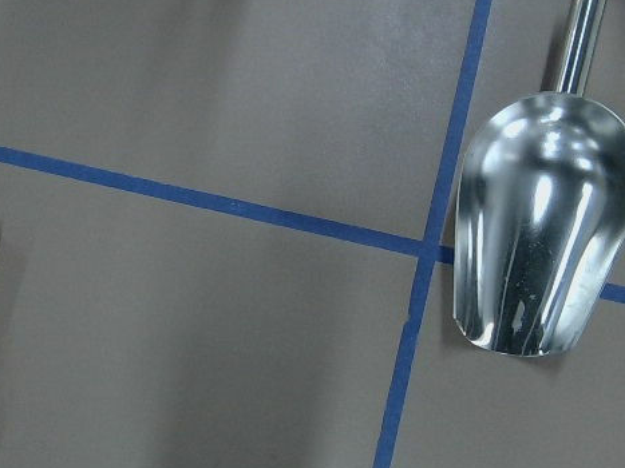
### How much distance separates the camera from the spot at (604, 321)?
35.4 cm.

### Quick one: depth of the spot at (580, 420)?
34.7 cm.

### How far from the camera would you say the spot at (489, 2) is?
38.5 cm.

